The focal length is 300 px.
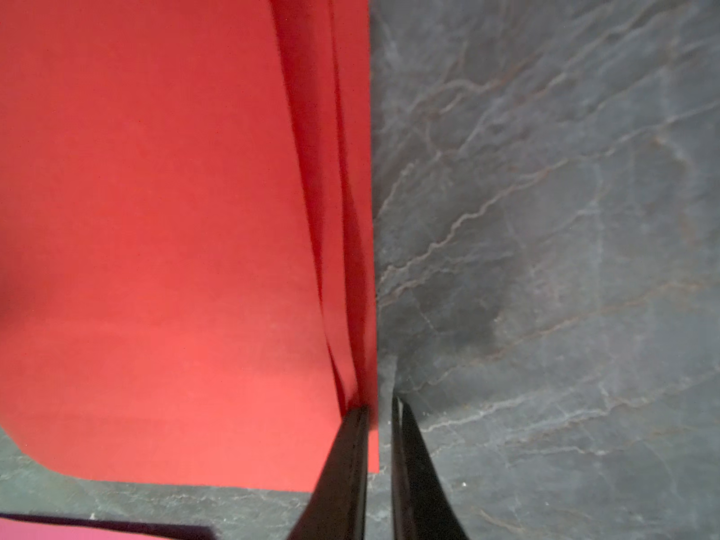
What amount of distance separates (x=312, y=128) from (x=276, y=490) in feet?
0.43

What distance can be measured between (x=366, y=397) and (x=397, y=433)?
1.3 cm

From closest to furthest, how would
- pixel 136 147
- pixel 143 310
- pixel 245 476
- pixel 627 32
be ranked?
pixel 627 32
pixel 136 147
pixel 143 310
pixel 245 476

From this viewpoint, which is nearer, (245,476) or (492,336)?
(492,336)

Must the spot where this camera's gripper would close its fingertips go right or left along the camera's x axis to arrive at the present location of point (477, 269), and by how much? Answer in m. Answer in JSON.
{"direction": "right", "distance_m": 0.024}

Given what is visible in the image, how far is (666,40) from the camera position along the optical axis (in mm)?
50

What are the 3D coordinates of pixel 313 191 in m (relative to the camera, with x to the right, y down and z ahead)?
(-0.010, -0.017, 0.069)

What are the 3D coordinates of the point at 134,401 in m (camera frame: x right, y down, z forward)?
(-0.080, 0.043, 0.112)

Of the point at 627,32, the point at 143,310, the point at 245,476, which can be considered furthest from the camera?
the point at 245,476

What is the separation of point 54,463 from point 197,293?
124mm

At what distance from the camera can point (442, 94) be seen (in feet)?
0.19

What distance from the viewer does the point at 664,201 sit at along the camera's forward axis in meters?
0.06

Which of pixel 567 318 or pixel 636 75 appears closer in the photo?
pixel 636 75

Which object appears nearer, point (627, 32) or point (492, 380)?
point (627, 32)

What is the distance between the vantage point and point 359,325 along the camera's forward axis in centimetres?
8.4

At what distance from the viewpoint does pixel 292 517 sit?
0.13 metres

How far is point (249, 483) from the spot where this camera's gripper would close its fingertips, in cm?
6.5

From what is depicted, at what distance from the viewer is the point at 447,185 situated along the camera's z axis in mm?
66

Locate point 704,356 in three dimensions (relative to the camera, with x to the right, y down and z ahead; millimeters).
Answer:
(89, 21, 74)

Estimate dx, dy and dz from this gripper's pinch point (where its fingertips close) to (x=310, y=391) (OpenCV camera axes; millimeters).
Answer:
(-21, -12, 1)

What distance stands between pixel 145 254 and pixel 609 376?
5.10 inches

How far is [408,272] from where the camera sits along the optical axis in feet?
0.25

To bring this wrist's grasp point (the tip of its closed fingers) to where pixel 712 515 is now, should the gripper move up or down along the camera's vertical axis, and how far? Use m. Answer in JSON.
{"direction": "down", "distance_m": 0.028}

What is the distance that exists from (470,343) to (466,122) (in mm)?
53

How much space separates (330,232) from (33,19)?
0.07 metres

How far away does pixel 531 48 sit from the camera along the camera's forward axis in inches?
2.12

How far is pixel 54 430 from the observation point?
129 millimetres
